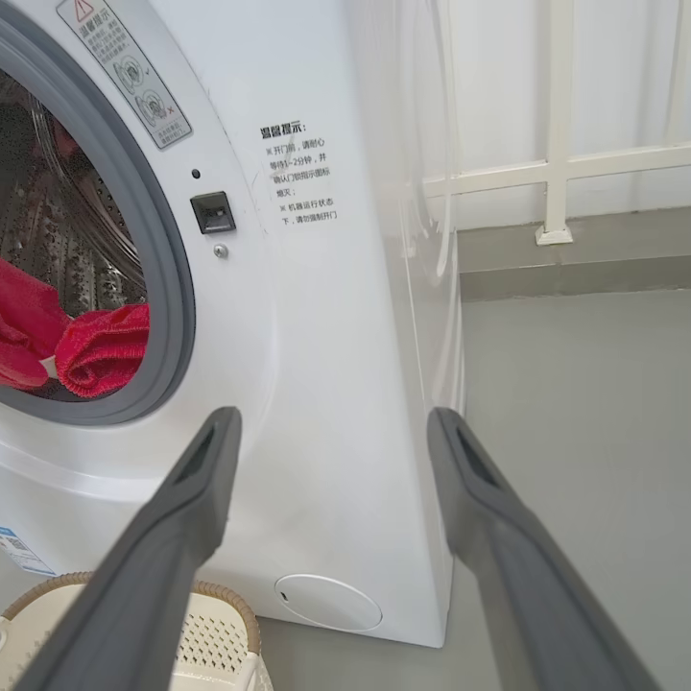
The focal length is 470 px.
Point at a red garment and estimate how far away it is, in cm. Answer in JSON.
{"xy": [100, 353], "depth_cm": 37.8}
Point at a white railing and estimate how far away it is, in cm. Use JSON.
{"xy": [573, 169], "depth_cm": 87.7}
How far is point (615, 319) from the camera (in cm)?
81.0
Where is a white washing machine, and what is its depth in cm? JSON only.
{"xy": [249, 111], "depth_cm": 20.7}
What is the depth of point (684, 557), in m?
0.463
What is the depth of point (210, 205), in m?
0.260
